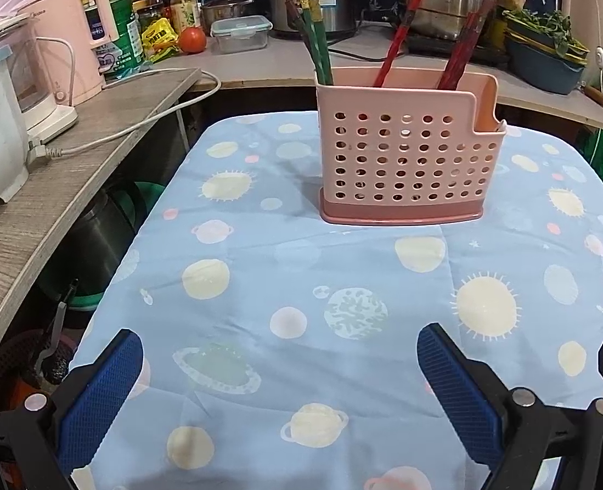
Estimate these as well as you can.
So how much further back is the pink appliance at (79, 32) than the blue planet-print tablecloth at (331, 288), then, in cm? Digits only.
14.5
Who is nearer to the camera, the rice cooker at (343, 10) or the pink perforated utensil holder at (409, 153)?
pink perforated utensil holder
the camera and the spot at (49, 52) more than 80 centimetres apart?
No.
From where this photo was taken, how far away is the spot at (548, 107), in cm? Digits only.
52.5
Could you estimate how far the spot at (482, 208) is from the camera, in cm? Digits only.
33.9
Let me know the depth of the spot at (547, 353). Give it in cm. Digits only.
22.4
farther from camera: the spot at (483, 292) than the spot at (37, 41)?
No.
Give me the range from the camera to the spot at (433, 136). Give it in cm. Digits only.
27.0
